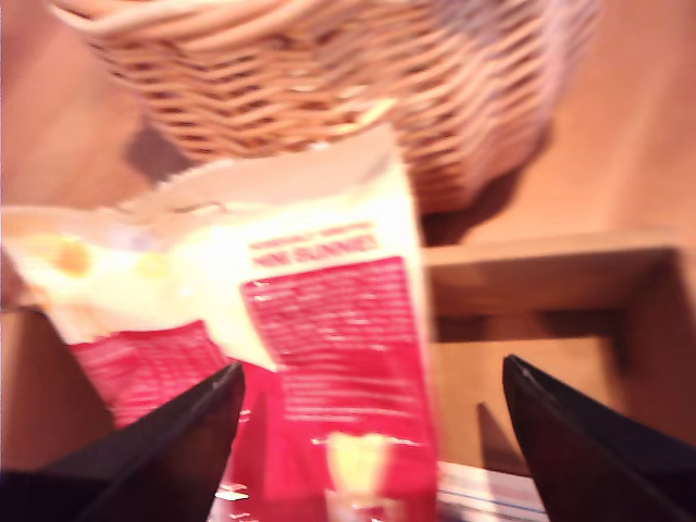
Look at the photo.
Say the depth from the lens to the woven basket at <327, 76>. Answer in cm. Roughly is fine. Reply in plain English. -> The range from the camera to the woven basket at <327, 76> is 12 cm.
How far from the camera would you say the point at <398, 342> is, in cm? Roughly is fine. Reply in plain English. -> Measured from the camera, the point at <398, 342> is 14 cm away.
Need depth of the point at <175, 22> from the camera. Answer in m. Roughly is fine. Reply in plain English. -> The range from the camera to the point at <175, 22> is 0.11 m.
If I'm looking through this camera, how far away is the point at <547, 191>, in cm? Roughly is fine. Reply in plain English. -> The camera sees the point at <547, 191> at a depth of 20 cm.
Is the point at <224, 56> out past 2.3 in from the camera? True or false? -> true
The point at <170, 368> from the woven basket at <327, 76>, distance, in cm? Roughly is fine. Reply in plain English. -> Measured in 3D, the distance from the point at <170, 368> to the woven basket at <327, 76> is 10 cm.
